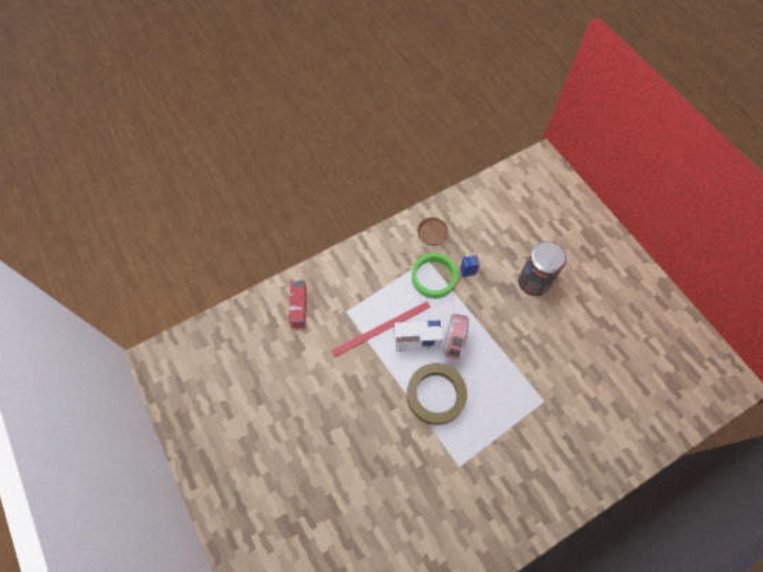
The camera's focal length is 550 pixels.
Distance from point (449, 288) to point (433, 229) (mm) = 152
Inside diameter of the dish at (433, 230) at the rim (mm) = 65
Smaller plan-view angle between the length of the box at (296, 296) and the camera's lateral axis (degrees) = 88
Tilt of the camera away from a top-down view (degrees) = 24
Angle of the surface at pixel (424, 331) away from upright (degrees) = 90
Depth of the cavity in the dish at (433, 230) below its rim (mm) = 12
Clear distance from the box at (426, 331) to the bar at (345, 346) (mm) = 11
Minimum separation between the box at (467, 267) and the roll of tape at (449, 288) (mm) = 12
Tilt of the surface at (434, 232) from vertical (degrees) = 89
